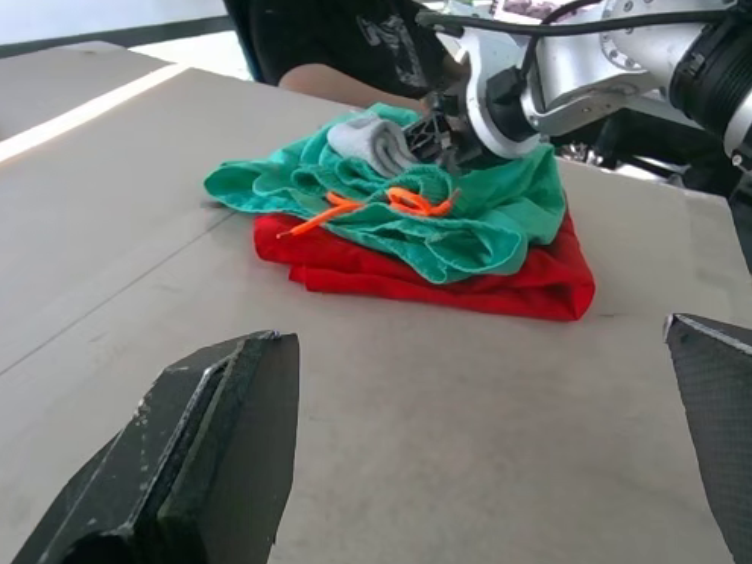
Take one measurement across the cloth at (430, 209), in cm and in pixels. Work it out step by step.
Actual size ≈ 25.0 cm
Endpoints: (206, 189), (560, 221)
Apparent size = √((560 − 206)² + (221 − 189)²) = 355 px
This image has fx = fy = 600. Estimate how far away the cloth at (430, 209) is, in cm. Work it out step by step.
Distance from the camera = focal length × actual size / apparent size = 600 × 25.0 / 355 = 42.3 cm
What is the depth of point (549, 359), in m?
0.344
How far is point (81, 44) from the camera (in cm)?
81.6
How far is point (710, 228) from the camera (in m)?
0.537
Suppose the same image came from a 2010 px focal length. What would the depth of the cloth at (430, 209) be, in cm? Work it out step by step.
Distance from the camera = focal length × actual size / apparent size = 2010 × 25.0 / 355 = 141.5 cm
